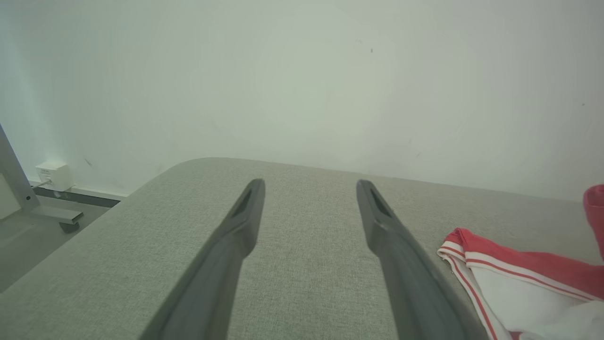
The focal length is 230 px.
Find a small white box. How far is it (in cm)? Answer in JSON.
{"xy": [54, 173], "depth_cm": 77.5}
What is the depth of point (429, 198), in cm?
40.0
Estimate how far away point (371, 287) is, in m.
0.234
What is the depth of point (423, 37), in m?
0.516
